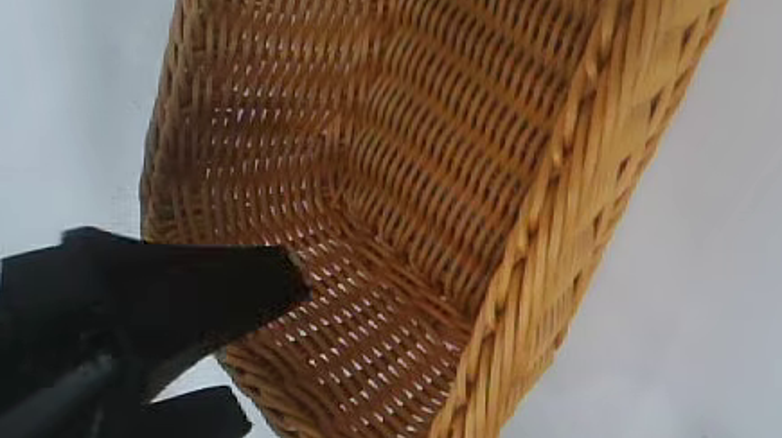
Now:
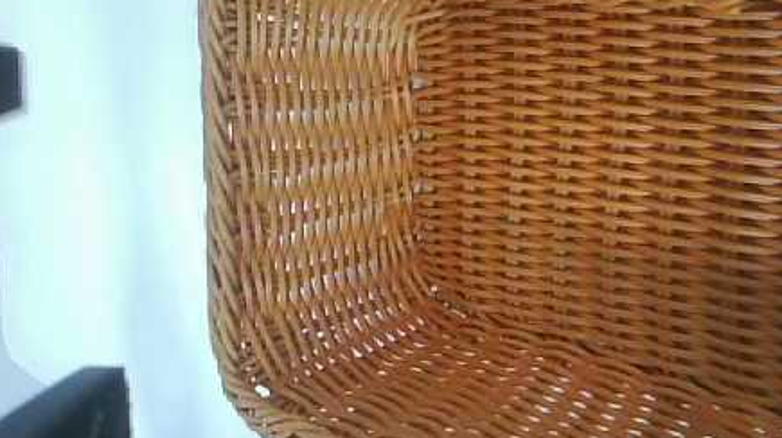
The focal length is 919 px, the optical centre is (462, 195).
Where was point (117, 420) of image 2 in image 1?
on the gripper
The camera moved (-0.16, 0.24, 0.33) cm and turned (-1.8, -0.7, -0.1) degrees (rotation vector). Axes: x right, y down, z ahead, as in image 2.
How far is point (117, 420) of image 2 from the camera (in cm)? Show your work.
Match in image 1: it moves with the camera, so can't triangulate
Estimated depth ~ 11.6 cm
